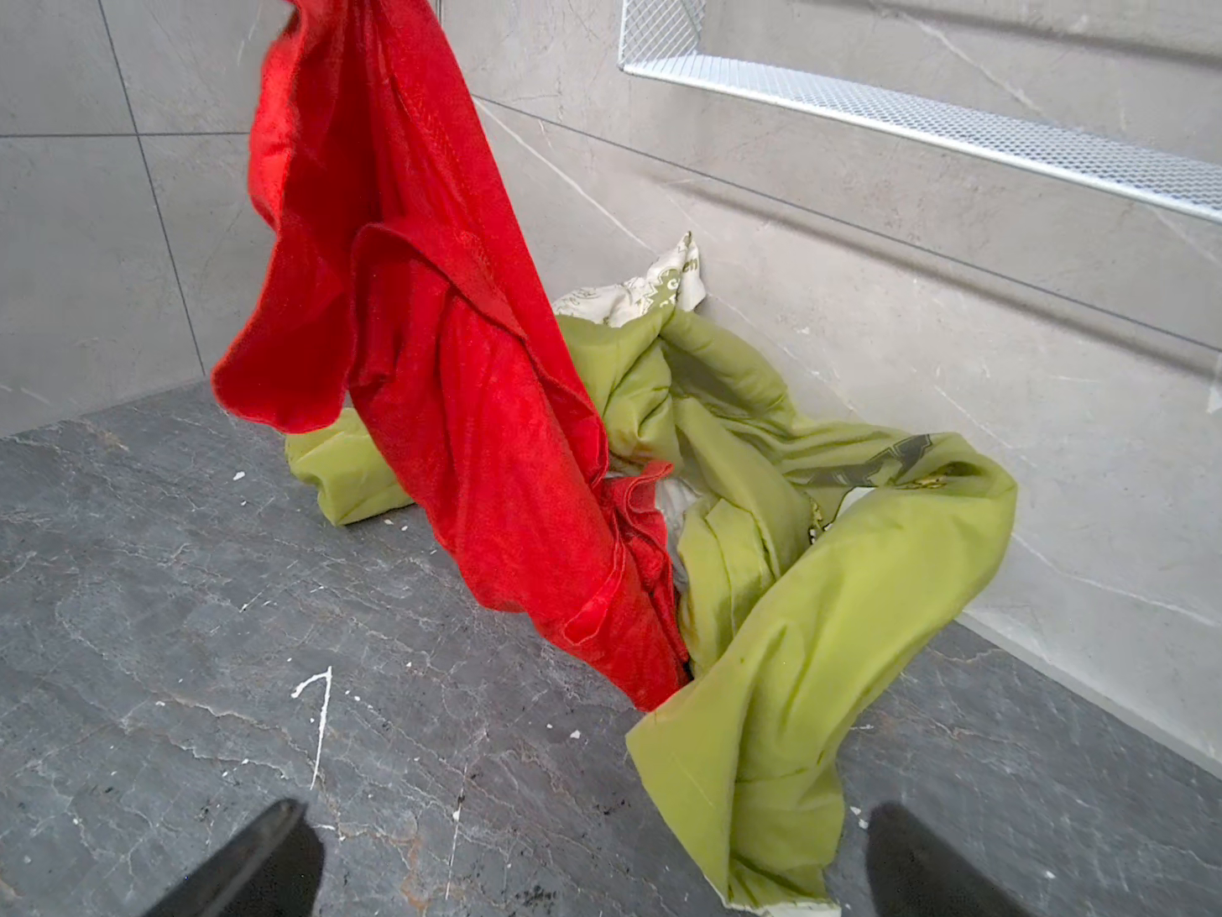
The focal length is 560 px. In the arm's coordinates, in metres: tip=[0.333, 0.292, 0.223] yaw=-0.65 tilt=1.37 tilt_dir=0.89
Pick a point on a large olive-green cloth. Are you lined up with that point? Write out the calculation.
Large olive-green cloth: at (807, 624)
Where the gripper would land, going straight down: below the image
Offset right in the image ≈ 0.125 m
Offset up in the image ≈ 0.135 m
Image right, in the arm's axes = (cos(yaw), sin(yaw)) = (cos(-0.65), sin(-0.65)) = (0.796, -0.605)
Image up, in the arm's axes = (-sin(yaw), cos(yaw)) = (0.605, 0.796)
Move = offset right × image right + offset up × image up = 0.125 × (0.796, -0.605) + 0.135 × (0.605, 0.796) = (0.181, 0.032) m
Target = tip + move = (0.333, 0.292) + (0.181, 0.032) = (0.514, 0.324) m
Distance to move = √(0.181² + 0.032²) = 0.184 m
Lined up (within 0.02 m)? 0.184 ≥ 0.02, so no
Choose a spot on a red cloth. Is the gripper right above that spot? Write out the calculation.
Red cloth: at (404, 312)
Where the gripper would land, going straight down: below the image
Offset right in the image ≈ -0.066 m
Offset up in the image ≈ 0.152 m
Image right, in the arm's axes = (cos(yaw), sin(yaw)) = (cos(-0.65), sin(-0.65)) = (0.796, -0.605)
Image up, in the arm's axes = (-sin(yaw), cos(yaw)) = (0.605, 0.796)
Move = offset right × image right + offset up × image up = -0.066 × (0.796, -0.605) + 0.152 × (0.605, 0.796) = (0.039, 0.161) m
Target = tip + move = (0.333, 0.292) + (0.039, 0.161) = (0.372, 0.453) m
Distance to move = √(0.039² + 0.161²) = 0.166 m
Lined up (within 0.02 m)? 0.166 ≥ 0.02, so no
